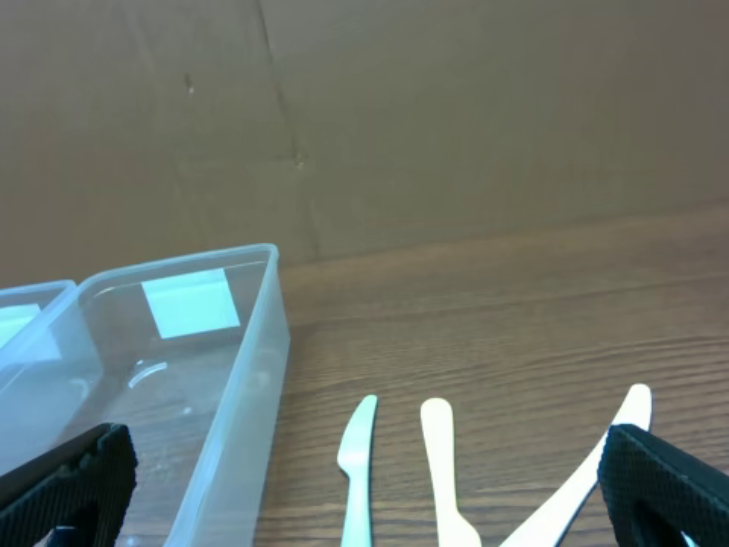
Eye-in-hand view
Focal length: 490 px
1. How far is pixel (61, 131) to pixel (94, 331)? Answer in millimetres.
About 272 millimetres
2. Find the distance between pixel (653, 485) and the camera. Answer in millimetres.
About 78 millimetres
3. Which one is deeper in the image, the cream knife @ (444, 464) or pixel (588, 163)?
Pixel (588, 163)
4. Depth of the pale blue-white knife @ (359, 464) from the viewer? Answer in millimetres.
About 331 millimetres
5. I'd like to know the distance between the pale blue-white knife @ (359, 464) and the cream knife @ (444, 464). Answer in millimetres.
About 57 millimetres
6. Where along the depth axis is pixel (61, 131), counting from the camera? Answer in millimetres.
About 580 millimetres
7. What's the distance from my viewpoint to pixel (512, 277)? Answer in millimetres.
About 517 millimetres
